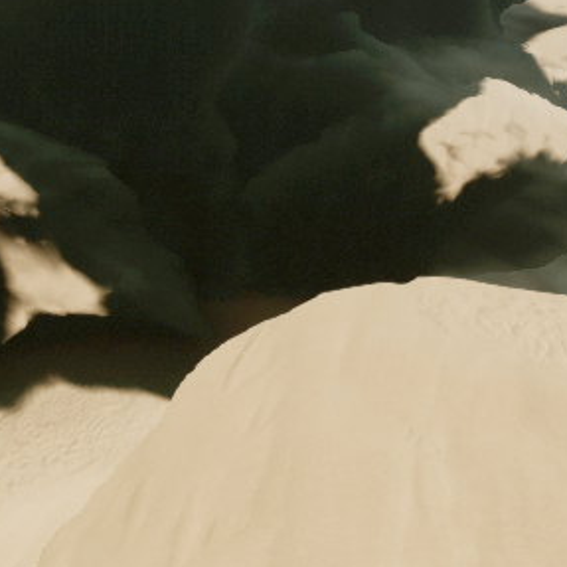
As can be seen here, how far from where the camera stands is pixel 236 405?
410 inches

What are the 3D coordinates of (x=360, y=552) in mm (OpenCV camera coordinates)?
(694, 2725, 7339)

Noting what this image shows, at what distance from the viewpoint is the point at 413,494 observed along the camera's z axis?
25.9ft

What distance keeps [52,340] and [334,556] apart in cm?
1983

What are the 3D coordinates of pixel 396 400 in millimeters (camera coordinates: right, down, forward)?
(1429, 1528, 9536)

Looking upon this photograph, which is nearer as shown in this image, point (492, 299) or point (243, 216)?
point (492, 299)

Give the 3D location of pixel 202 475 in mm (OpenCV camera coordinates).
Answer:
(-1251, 2717, 9557)

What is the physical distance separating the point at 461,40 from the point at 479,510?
45.4m

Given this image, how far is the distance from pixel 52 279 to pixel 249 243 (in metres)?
10.9

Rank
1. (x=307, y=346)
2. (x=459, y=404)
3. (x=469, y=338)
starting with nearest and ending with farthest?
(x=459, y=404) < (x=469, y=338) < (x=307, y=346)

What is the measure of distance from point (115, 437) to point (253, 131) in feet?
65.2

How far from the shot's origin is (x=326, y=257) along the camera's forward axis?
3173 cm

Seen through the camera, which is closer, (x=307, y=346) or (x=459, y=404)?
(x=459, y=404)

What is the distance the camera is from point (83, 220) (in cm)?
2662

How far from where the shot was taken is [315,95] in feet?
116

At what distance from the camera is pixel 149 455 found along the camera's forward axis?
1066 cm

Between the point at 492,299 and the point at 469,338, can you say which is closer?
the point at 469,338

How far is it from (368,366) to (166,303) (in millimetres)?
18479

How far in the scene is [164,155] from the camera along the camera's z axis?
3204cm

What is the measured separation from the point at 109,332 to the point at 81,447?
5.75 metres

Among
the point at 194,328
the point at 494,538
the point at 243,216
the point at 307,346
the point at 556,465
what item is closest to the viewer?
the point at 494,538

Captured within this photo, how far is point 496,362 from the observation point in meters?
9.79

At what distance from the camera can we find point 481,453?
861cm
